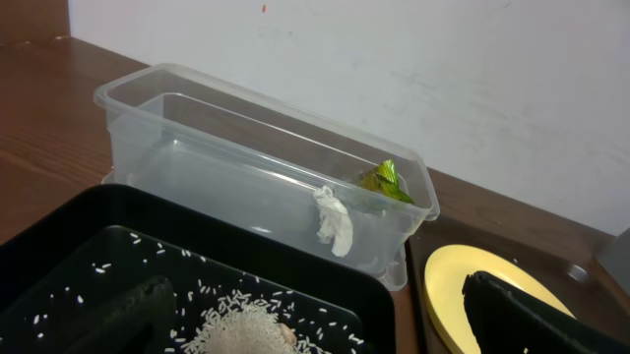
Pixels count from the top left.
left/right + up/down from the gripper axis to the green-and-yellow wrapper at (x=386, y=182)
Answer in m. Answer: The gripper should go 0.059 m to the right and 0.051 m down.
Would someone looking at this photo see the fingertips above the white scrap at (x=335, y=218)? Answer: No.
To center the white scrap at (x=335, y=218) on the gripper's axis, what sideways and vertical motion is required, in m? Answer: In the gripper's frame, pointing the fingers straight at the white scrap at (x=335, y=218) calls for a shift of 0.016 m to the right and 0.090 m down.
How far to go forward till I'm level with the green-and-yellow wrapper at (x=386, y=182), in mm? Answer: Around 172 mm to go.
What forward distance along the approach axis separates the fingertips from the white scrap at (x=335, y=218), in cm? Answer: 17.5 cm from the fingertips.
